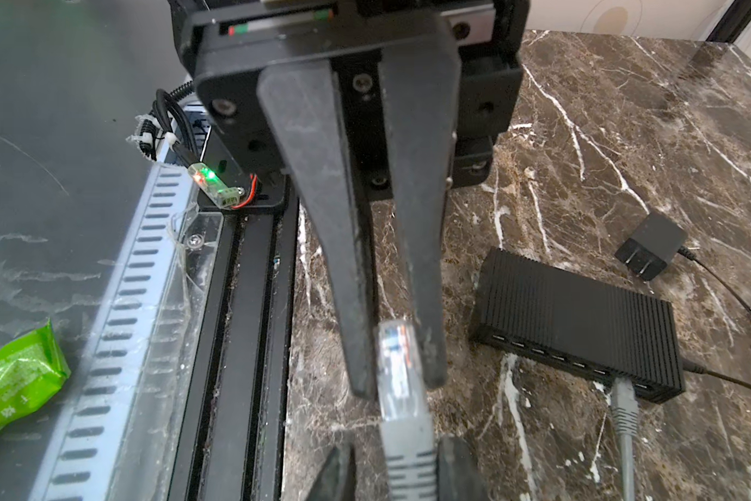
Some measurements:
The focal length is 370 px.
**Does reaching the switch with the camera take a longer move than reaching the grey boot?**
yes

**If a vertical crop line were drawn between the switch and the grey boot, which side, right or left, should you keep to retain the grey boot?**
left

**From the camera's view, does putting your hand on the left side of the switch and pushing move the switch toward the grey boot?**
no

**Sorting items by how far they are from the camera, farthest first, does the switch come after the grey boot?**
no

